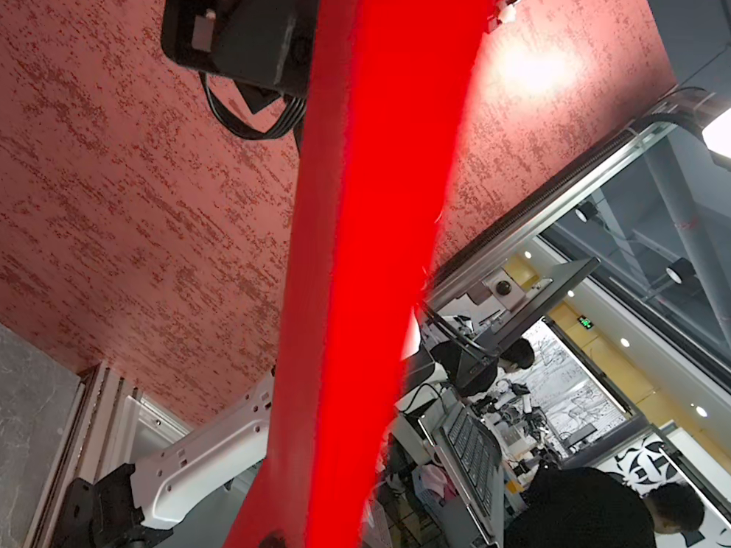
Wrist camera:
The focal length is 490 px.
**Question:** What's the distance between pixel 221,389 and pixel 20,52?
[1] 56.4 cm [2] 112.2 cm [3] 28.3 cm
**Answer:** [1] 56.4 cm

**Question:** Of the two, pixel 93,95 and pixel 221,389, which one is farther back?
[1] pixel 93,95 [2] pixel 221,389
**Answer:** [2] pixel 221,389

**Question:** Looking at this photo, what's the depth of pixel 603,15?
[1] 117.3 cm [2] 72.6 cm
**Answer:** [2] 72.6 cm

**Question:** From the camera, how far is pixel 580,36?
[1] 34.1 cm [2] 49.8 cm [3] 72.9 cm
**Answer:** [3] 72.9 cm

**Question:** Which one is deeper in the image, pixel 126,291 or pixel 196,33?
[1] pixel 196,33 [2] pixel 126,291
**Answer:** [2] pixel 126,291

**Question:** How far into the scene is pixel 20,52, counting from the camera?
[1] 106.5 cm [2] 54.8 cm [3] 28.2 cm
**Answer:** [2] 54.8 cm

